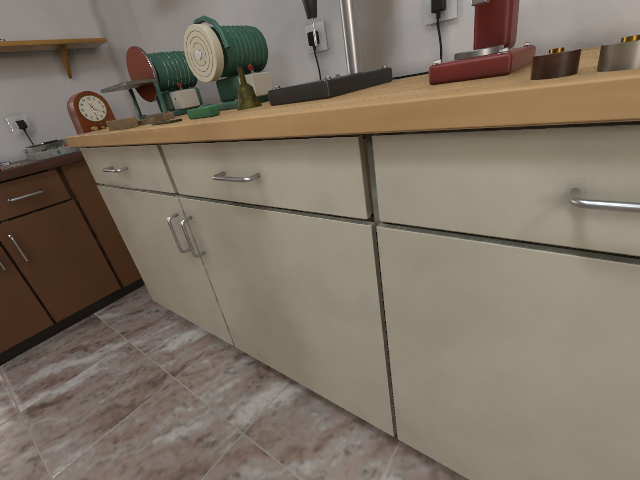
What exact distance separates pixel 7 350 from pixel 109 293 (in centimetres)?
45.5

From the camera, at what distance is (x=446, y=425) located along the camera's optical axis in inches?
26.89

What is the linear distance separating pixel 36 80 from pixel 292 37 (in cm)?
146.8

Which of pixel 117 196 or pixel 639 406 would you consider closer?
pixel 639 406

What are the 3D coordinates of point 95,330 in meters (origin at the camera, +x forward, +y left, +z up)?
(1.617, 1.110, -0.448)

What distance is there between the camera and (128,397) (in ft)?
3.943

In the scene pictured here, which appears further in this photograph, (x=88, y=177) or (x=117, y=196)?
(x=88, y=177)

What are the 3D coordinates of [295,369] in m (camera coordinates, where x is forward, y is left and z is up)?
(0.996, 0.075, -0.394)

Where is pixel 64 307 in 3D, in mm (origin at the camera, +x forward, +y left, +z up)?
(1595, 1246, -329)

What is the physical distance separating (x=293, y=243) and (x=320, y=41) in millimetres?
777

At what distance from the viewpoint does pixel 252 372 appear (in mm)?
1209

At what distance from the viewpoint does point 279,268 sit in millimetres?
800

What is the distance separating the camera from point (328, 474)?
0.857 meters

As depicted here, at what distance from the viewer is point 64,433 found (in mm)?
1109

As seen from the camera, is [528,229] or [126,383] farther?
[126,383]

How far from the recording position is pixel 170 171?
94.1cm

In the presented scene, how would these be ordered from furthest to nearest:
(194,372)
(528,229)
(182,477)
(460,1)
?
(194,372)
(182,477)
(460,1)
(528,229)

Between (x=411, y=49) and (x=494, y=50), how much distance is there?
52.7 centimetres

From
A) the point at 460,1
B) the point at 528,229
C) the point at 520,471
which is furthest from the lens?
the point at 460,1

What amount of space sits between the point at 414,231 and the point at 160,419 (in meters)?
1.084

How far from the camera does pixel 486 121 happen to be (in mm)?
369

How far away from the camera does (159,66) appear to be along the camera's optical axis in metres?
1.215

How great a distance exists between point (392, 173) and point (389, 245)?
12.8 cm
